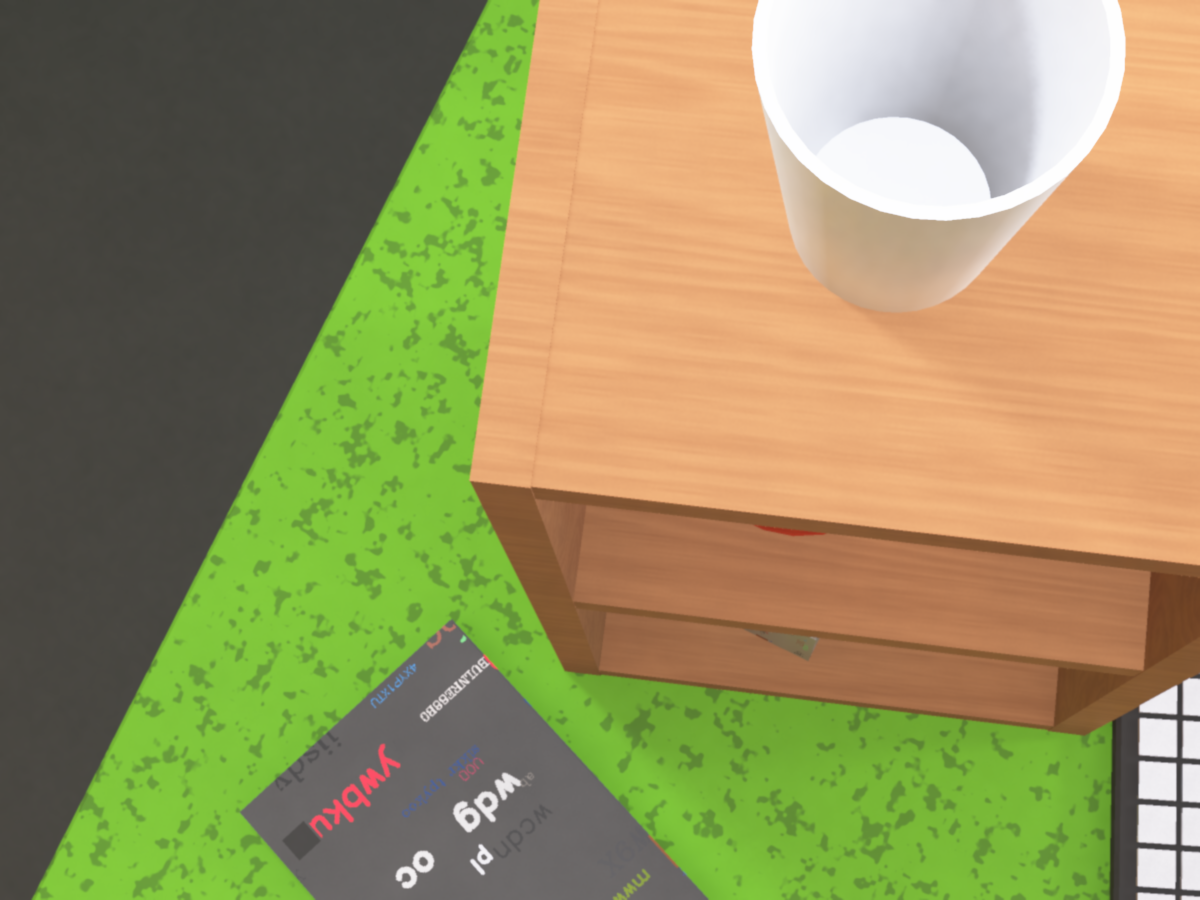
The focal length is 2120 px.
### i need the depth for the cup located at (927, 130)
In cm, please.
58.8 cm

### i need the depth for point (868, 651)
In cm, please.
95.4 cm

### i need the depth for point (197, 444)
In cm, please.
166.7 cm

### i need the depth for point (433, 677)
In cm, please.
96.3 cm

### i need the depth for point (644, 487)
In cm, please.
57.3 cm

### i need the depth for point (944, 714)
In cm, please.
95.2 cm

